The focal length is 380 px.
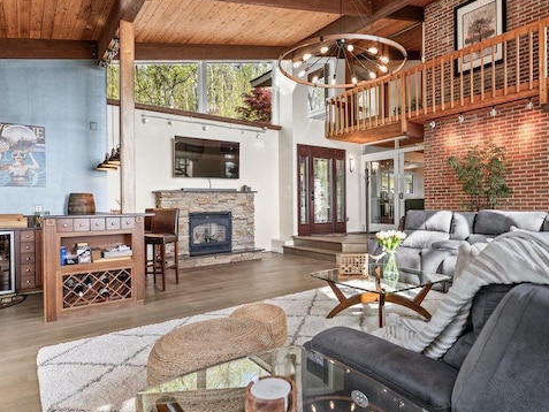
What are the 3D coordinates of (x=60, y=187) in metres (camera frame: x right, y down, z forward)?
(-2.99, -0.27, 5.64)

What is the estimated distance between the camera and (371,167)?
31.4 ft

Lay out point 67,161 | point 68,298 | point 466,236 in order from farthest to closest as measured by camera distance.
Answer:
point 67,161 > point 466,236 > point 68,298

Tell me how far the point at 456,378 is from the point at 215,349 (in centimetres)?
114

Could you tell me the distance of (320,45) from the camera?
406cm

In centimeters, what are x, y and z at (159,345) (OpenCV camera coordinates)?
(-56, 70, 195)

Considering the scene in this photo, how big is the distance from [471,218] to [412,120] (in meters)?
2.53

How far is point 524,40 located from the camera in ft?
18.1

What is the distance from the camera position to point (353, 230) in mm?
9508

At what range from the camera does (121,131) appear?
15.0 feet

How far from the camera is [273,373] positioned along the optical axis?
1602 mm

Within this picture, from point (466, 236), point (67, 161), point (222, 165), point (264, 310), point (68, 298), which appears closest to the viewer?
point (264, 310)

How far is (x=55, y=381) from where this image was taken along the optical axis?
7.92 feet

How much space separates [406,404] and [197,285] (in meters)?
4.21

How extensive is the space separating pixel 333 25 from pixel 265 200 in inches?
151

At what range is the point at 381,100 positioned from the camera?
24.5 feet

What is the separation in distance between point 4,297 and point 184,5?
460cm

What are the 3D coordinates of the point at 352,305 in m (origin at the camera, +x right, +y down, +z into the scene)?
(0.74, 0.92, 3.44)

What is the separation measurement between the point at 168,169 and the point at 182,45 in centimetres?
235

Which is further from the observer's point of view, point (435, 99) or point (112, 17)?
point (435, 99)

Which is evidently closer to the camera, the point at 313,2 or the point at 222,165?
the point at 313,2

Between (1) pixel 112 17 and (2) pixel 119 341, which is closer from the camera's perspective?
(2) pixel 119 341

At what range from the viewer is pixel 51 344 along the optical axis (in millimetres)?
3113
